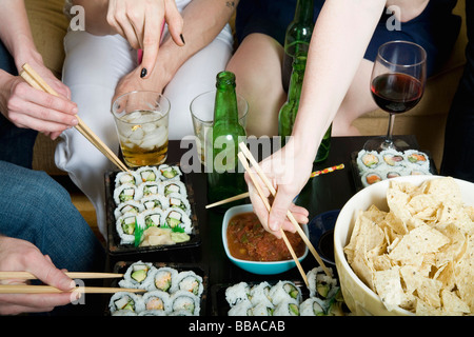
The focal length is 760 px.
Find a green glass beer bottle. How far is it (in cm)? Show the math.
Location: (225, 143)
Edges: (221, 207), (226, 72)
Span in pixels = √((226 - 221)² + (207 - 72)²) = 135 px
True span ≈ 22.5 cm
Depth = focal length × true span / span in pixels = 760 × 22.5 / 135 = 126.7 cm
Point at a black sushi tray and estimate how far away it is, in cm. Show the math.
Location: (169, 264)
Edges: (113, 272), (208, 280)
Span in pixels = √((208 - 113)² + (280 - 272)²) = 95 px
True span ≈ 13.9 cm
Depth = focal length × true span / span in pixels = 760 × 13.9 / 95 = 111.2 cm
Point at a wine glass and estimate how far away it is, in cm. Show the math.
Location: (396, 85)
Edges: (382, 150), (406, 41)
Span in pixels = √((406 - 382)² + (150 - 41)²) = 112 px
True span ≈ 18.4 cm
Depth = focal length × true span / span in pixels = 760 × 18.4 / 112 = 124.9 cm
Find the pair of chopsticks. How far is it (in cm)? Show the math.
Location: (289, 213)
Edges: (239, 143), (330, 276)
Span in pixels = √((330 - 239)² + (276 - 143)²) = 161 px
True span ≈ 22.2 cm
Depth = focal length × true span / span in pixels = 760 × 22.2 / 161 = 104.8 cm
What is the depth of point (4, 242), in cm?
111.9
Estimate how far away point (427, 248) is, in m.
0.989
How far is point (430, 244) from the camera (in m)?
0.991
